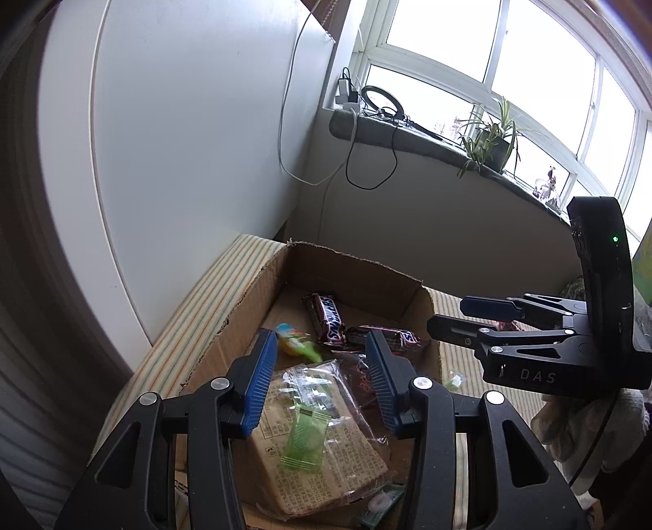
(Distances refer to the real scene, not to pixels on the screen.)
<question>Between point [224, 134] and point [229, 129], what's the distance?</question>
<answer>1.1 centimetres</answer>
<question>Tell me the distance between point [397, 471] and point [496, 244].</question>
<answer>76.4 centimetres</answer>
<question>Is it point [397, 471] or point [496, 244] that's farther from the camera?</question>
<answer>Point [496, 244]</answer>
